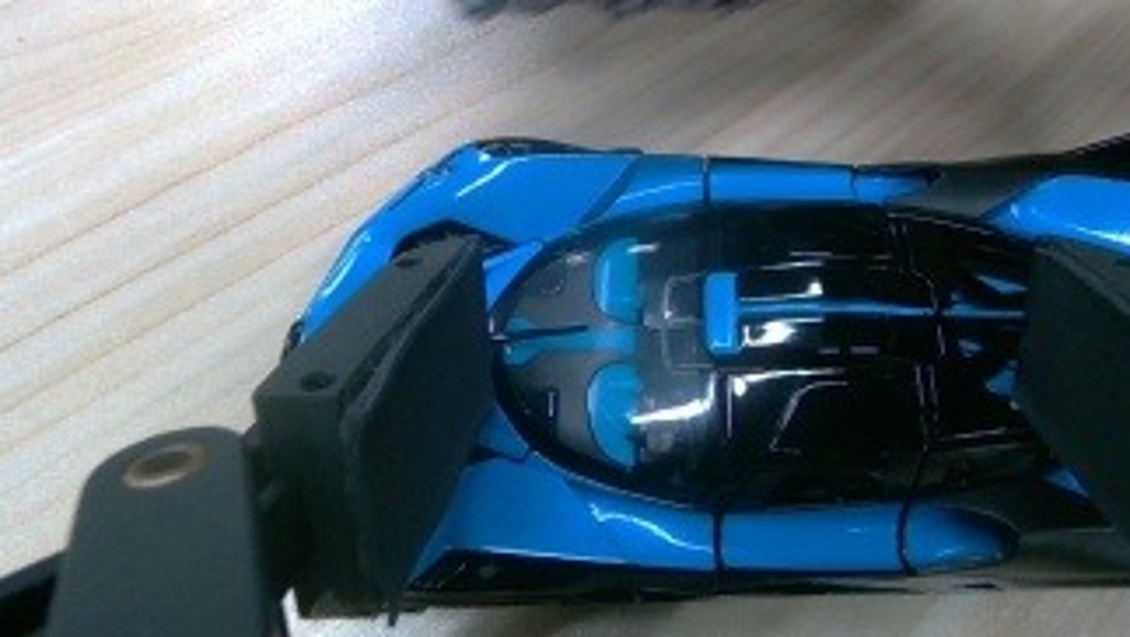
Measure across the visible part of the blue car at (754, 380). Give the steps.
Physical size ≈ 5.6 cm
Edges: (747, 157), (761, 588)
Apparent size = √((761 − 747)² + (588 − 157)²) = 431 px
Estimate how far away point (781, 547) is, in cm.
8.6
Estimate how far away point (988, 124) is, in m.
0.164
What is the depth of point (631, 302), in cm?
9.6
